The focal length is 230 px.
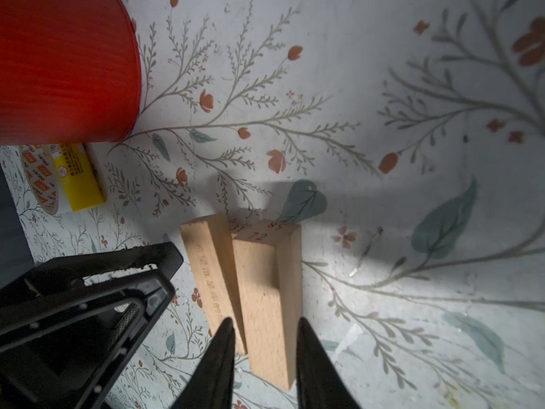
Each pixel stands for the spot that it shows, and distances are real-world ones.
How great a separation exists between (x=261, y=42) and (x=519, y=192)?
0.382 ft

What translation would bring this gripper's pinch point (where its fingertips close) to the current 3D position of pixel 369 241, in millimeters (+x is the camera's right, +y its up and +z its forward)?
(49, 32, 14)

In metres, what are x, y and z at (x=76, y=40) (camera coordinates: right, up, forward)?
(-0.110, 0.087, 0.123)

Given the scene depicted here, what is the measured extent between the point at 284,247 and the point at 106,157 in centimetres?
19.4

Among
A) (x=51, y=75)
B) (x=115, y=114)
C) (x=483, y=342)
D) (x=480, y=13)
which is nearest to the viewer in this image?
(x=480, y=13)

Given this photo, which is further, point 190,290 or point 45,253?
point 45,253

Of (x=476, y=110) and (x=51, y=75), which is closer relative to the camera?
(x=476, y=110)

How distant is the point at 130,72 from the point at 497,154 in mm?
197

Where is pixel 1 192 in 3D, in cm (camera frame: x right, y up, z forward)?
(-53.3, 2.2, 43.2)

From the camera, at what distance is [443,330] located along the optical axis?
10.3 cm

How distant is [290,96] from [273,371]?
0.130m

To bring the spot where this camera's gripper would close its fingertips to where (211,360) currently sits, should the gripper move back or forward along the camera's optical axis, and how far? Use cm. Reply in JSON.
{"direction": "back", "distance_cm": 2.5}

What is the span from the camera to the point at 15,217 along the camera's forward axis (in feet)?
1.471

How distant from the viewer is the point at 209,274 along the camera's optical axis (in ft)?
0.415

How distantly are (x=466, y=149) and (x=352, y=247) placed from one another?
5.7 centimetres

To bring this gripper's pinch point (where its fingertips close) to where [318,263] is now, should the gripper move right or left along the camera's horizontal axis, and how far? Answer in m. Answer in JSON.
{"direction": "right", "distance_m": 0.029}

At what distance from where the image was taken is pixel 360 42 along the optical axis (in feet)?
0.296

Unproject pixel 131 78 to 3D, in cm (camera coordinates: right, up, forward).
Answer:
(-9.6, 8.0, 15.1)

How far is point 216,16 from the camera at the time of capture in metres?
0.117

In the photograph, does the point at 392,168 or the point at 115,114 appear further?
the point at 115,114

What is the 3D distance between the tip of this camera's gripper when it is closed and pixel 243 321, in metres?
0.039

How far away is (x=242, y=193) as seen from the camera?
138 millimetres

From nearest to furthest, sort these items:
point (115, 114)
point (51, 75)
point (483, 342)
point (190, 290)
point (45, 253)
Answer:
1. point (483, 342)
2. point (51, 75)
3. point (115, 114)
4. point (190, 290)
5. point (45, 253)

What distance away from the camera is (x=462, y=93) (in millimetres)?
80

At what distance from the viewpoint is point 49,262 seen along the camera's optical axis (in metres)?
0.131

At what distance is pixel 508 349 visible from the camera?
0.093m

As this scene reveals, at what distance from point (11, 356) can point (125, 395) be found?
0.354 meters
